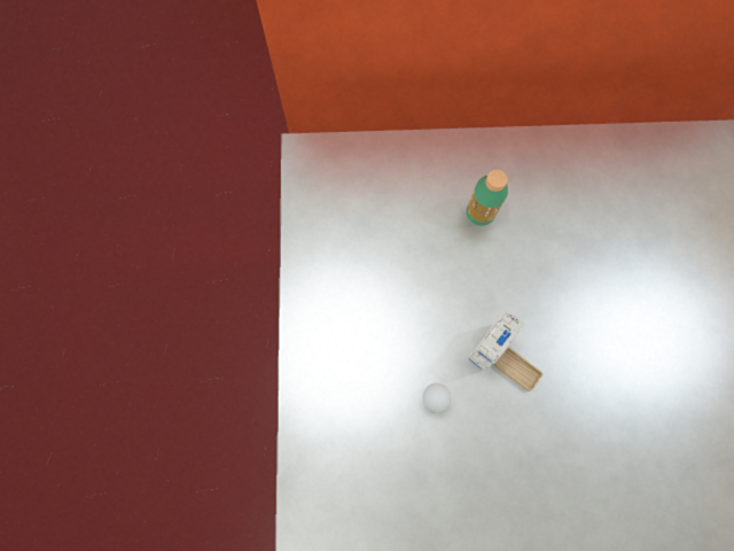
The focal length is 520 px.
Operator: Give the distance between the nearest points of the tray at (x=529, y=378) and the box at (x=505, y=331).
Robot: 0.6 cm
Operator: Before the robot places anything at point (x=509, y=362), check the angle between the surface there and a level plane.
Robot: 0°
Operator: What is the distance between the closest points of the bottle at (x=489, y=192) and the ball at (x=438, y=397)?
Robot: 28.0 cm
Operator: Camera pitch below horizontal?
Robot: 72°
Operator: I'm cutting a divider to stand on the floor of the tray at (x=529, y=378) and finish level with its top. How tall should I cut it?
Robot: 0.8 cm
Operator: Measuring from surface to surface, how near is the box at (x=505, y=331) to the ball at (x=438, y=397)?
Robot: 6.0 cm
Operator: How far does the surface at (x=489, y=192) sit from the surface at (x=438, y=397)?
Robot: 31.9 cm
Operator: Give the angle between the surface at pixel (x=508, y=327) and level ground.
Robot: 0°
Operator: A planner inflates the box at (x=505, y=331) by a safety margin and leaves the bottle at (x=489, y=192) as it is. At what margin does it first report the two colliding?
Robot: 17.2 cm
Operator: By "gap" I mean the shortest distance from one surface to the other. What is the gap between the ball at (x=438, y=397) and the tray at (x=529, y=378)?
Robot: 8.7 cm
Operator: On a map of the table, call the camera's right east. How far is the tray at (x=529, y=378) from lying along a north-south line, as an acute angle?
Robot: 52°
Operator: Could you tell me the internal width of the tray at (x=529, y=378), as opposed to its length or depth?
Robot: 3.1 cm
